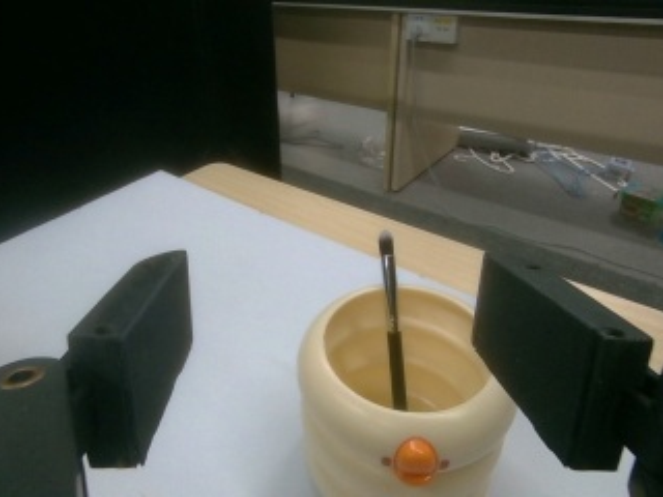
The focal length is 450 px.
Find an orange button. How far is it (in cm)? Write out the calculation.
Location: (415, 460)
Edges: (394, 461), (438, 461)
Apparent size = 438 - 394 = 44 px
Real size ≈ 1.7 cm
Depth = focal length · real size / apparent size = 450 · 1.7 / 44 = 17.4 cm
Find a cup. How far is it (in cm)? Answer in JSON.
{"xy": [382, 450], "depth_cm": 18.2}
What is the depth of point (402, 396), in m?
0.22
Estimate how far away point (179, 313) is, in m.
0.09
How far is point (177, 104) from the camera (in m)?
1.05
